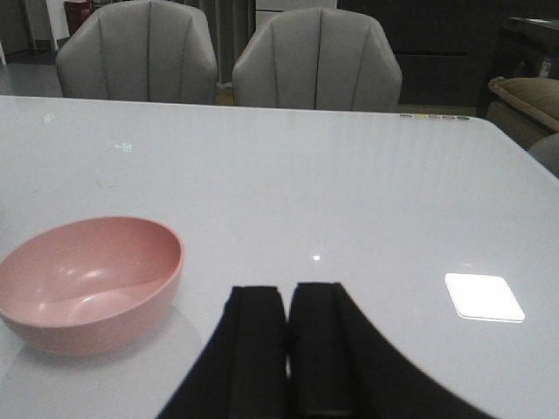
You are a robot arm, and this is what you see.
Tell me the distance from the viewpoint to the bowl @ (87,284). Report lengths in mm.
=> 364mm
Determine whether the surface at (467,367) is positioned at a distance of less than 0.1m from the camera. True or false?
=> false
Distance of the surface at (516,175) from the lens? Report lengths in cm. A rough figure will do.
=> 62cm
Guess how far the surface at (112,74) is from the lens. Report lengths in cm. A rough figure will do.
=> 132cm
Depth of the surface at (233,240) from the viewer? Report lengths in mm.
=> 459mm
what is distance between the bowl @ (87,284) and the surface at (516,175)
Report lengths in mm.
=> 574mm
